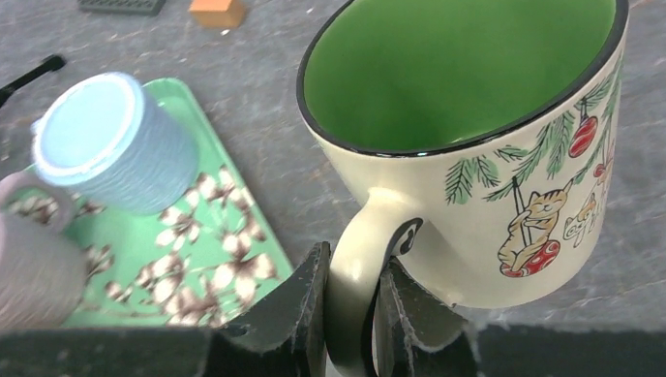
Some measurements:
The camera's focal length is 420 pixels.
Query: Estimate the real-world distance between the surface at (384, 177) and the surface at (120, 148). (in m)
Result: 0.264 m.
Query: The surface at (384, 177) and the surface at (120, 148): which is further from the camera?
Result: The surface at (120, 148).
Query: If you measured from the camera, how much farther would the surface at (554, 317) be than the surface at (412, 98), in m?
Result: 0.078 m.
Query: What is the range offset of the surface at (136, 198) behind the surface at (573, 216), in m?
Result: 0.229 m.
